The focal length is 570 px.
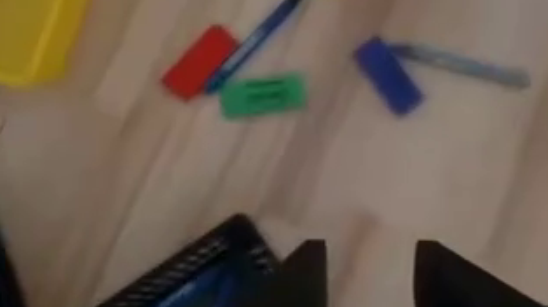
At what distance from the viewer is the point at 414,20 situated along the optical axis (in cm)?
35.3

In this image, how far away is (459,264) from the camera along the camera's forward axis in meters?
0.089

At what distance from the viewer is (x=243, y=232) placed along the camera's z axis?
11.54 inches

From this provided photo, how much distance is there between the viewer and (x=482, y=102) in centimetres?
34.8

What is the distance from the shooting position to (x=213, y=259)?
0.314 m

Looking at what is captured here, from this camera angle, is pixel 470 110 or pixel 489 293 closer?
pixel 489 293

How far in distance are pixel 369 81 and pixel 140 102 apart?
0.138m

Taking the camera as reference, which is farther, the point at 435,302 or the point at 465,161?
the point at 465,161

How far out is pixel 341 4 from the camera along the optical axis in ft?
1.159

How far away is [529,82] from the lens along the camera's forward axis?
1.147 ft

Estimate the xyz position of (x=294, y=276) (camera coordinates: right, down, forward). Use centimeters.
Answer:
(0.3, 1.9, 8.7)

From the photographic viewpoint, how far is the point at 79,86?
1.129ft

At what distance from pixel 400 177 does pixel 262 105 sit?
0.309 feet

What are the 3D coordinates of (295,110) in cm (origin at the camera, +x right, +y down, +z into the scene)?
(1.4, -2.6, 34.5)

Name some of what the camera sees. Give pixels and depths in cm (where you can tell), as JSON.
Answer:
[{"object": "black mesh bin", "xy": [157, 299]}, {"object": "red eraser", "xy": [198, 61], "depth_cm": 34.1}, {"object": "green eraser", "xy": [262, 95], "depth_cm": 33.9}]

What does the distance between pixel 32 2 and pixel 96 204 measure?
124mm

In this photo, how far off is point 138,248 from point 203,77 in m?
0.107
